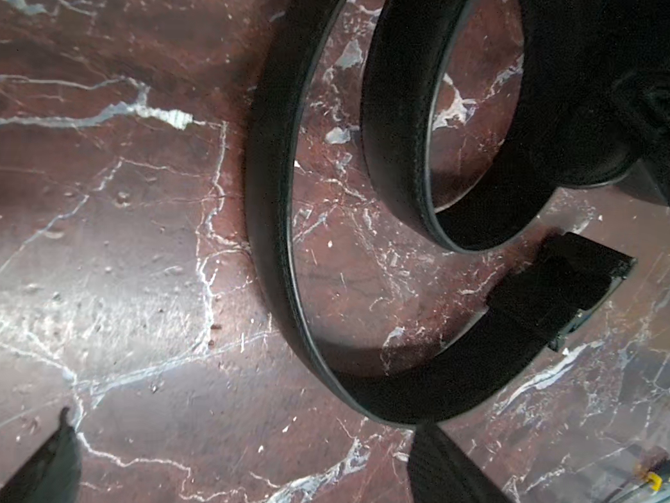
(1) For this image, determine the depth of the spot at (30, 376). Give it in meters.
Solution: About 0.143 m.
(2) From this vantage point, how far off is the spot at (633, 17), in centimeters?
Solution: About 20.6 cm.
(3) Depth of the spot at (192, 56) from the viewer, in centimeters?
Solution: About 14.0 cm.
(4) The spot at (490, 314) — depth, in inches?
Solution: About 11.8 in.
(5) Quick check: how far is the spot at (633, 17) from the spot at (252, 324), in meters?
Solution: About 0.207 m.
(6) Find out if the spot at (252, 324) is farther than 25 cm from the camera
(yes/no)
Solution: No.
